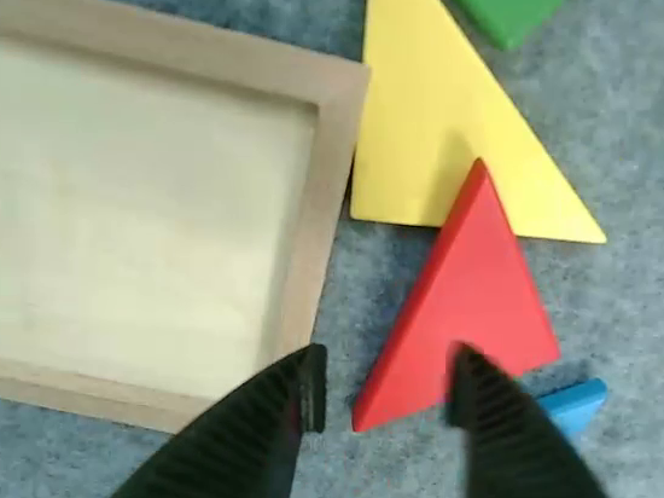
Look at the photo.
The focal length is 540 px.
How much distance separates the camera from the surface at (x=636, y=324)? In centimetres, please. Tell me briefly.
15.5 centimetres or so.
Tell me the distance from the viewpoint to the surface at (x=592, y=132). In centimetres, please. Answer in a sentence.
It's roughly 13.6 centimetres from the lens.
What's the camera depth reading for the surface at (x=260, y=399)? In centimetres, please. Answer in a sentence.
It's 10.3 centimetres away.
Estimate, in the real 3D scene, the distance from the surface at (x=430, y=173) to the surface at (x=409, y=91). In centimetres, please. Tell me briefly.
Approximately 2.1 centimetres.
Say how much deeper the surface at (x=56, y=194) sits than the surface at (x=409, y=91). In centimetres, please. Tell me briefly.
2.2 centimetres farther.
Tell me how far into the scene the surface at (x=430, y=173) sits, measured from the camera. In centimetres, please. Answer in a sentence.
The surface at (x=430, y=173) sits about 13.6 centimetres away.
Can you tell how far the surface at (x=81, y=120) is from the camera? In centimetres, please. Answer in a sentence.
I'd say 14.2 centimetres.
